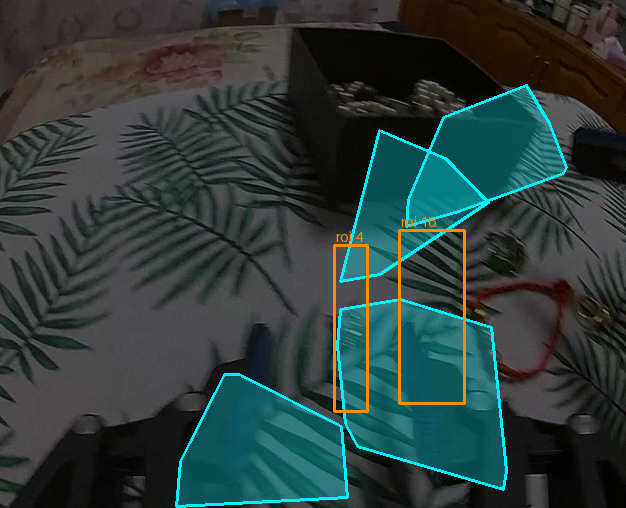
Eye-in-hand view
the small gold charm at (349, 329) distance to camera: 15.1 cm.
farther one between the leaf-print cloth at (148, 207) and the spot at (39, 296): The leaf-print cloth at (148, 207).
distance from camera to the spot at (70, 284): 14.9 cm.
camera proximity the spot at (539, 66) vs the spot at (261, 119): The spot at (261, 119).
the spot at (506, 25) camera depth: 122.0 cm.
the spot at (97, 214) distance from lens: 17.6 cm.
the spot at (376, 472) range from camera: 11.5 cm.
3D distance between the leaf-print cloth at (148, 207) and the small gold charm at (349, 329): 12.4 cm.
